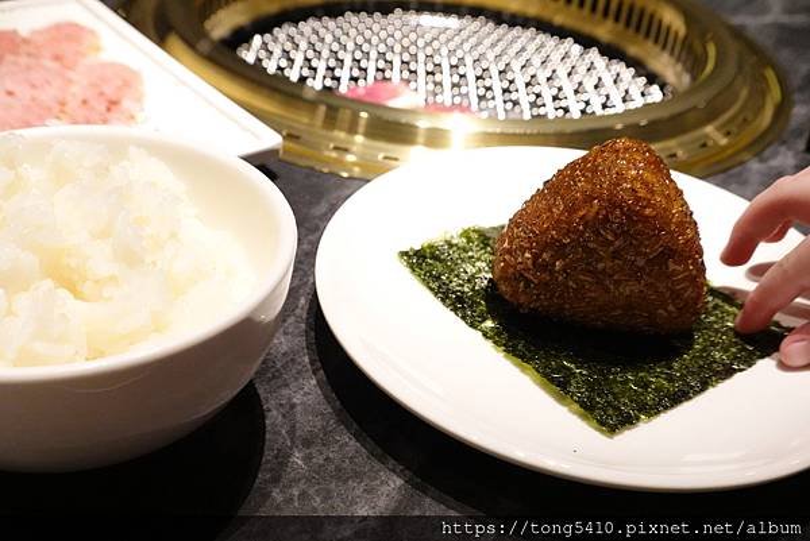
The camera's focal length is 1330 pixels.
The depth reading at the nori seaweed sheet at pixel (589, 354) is 19.1 in.
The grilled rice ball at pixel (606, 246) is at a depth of 19.1 in.
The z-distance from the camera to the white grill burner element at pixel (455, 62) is 29.3 in.
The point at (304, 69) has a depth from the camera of 28.2 in.
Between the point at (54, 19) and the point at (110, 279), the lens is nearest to the point at (110, 279).
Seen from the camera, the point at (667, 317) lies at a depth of 19.3 in.
